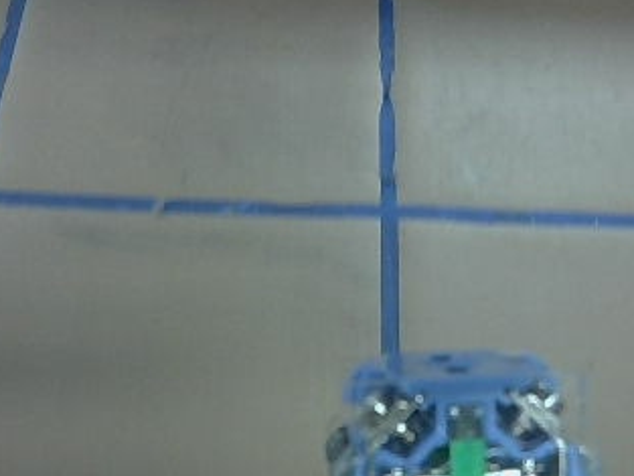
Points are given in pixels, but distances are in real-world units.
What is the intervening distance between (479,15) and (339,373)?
25.2cm

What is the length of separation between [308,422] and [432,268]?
10.9 centimetres

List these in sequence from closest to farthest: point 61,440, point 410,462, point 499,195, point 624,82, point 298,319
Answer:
point 410,462, point 61,440, point 298,319, point 499,195, point 624,82

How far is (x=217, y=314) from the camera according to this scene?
495 mm

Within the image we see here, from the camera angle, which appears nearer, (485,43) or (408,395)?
(408,395)

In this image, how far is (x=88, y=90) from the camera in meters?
0.56

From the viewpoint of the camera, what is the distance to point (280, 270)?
50.8 centimetres

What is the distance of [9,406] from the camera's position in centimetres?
47.1

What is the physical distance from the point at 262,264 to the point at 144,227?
6.7 cm

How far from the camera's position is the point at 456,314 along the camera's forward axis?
496mm

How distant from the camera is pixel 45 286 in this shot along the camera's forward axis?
0.50 m

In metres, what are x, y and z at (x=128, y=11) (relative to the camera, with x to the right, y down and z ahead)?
(-0.112, -0.135, 0.591)

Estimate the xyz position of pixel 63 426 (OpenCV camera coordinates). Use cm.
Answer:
(-12.3, 9.2, 46.6)

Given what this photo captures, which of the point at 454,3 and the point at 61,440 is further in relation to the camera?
the point at 454,3

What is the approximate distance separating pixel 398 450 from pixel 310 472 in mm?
312

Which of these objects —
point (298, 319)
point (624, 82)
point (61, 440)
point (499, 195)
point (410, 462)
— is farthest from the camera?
point (624, 82)

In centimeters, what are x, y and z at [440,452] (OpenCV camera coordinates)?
(2.0, 3.5, 15.2)

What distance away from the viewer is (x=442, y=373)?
157 millimetres

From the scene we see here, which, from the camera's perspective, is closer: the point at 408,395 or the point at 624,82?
the point at 408,395

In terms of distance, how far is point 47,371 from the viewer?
47.9 centimetres

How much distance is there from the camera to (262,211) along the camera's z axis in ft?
1.72

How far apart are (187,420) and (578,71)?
312 mm

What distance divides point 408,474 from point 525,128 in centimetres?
42.9
